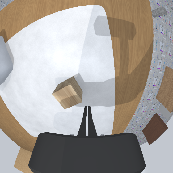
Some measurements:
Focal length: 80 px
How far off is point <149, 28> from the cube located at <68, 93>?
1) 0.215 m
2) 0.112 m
1)
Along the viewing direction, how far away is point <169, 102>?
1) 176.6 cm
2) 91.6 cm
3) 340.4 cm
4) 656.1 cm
2)
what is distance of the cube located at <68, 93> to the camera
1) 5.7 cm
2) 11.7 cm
2)
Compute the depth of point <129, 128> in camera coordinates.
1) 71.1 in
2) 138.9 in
1)
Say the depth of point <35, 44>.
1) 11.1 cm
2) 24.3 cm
1)
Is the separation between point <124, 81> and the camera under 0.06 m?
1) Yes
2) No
2)
